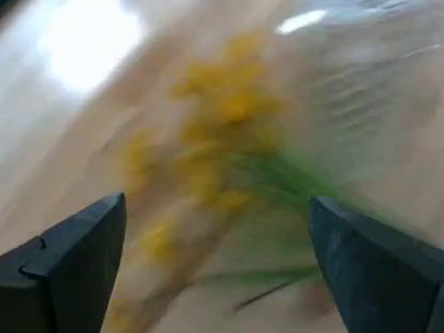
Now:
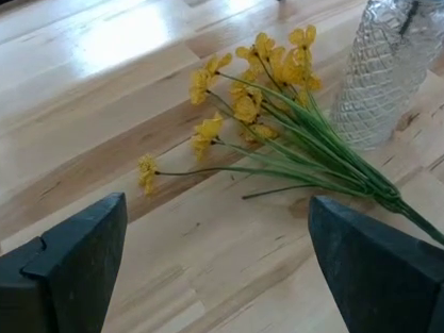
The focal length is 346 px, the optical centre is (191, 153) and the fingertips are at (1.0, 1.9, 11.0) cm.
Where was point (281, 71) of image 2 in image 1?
[231, 104]
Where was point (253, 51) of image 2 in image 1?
[191, 86]
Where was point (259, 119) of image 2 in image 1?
[221, 184]
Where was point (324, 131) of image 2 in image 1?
[304, 173]
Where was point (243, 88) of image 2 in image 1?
[191, 152]
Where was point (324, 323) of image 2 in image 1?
out of view
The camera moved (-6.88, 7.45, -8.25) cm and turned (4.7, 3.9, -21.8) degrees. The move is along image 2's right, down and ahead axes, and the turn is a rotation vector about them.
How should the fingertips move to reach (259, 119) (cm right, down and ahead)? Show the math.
Same point in image 1: (221, 184)
Lens distortion: small
Corrected for the turn = (221, 184) rotated by (-4.7, -3.9, 21.8) degrees = (179, 217)
Parallax in y = 217 − 119 = 98 px
Pixels from centre = 217 − 153 = 64 px
Depth = (focal length × move down − pixels from centre × move ahead) / parallax = (346 × 7.45 − 64 × (-8.25)) / 98 = (2577.7 − (-528)) / 98 = 3105.7 / 98 = 31.7 cm
Right of the camera = (x − centre x) × depth / focal length = (259 − 191) × 31.7 / 346 = 6.2 cm
Down from the camera = (y − centre y) × depth / focal length = (119 − 153) × 31.7 / 346 = -3.1 cm
Offset = (right, down, depth) − fingertips = (6.2, -3.1, 31.7) − (1.0, 1.9, 11.0) = (5.2, -5.0, 20.7) cm
Would the fingertips close on that exact spot? no
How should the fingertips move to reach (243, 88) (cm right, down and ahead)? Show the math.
Same point in image 1: (191, 152)
Lens distortion: small
Corrected for the turn = (191, 152) rotated by (-4.7, -3.9, 21.8) degrees = (163, 175)
Parallax in y = 175 − 88 = 87 px
Pixels from centre = 175 − 153 = 22 px
Depth = (focal length × move down − pixels from centre × move ahead) / parallax = (346 × 7.45 − 22 × (-8.25)) / 87 = (2577.7 − (-181.5)) / 87 = 2759.2 / 87 = 31.7 cm
Right of the camera = (x − centre x) × depth / focal length = (243 − 191) × 31.7 / 346 = 4.8 cm
Down from the camera = (y − centre y) × depth / focal length = (88 − 153) × 31.7 / 346 = -6.0 cm
Offset = (right, down, depth) − fingertips = (4.8, -6.0, 31.7) − (1.0, 1.9, 11.0) = (3.8, -7.9, 20.7) cm
Would the fingertips close on that exact spot? no
